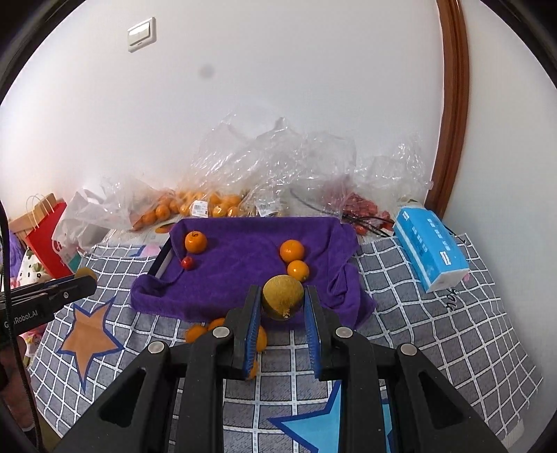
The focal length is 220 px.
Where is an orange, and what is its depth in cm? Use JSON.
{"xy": [292, 250], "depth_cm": 34.6}
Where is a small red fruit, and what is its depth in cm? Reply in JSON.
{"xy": [188, 263], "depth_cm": 34.6}
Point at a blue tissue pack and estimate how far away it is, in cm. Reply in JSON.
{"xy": [438, 261], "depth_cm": 26.1}
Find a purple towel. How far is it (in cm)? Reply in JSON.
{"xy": [240, 257], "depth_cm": 37.6}
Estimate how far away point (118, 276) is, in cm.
34.5
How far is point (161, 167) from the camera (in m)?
0.51
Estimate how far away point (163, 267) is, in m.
0.35
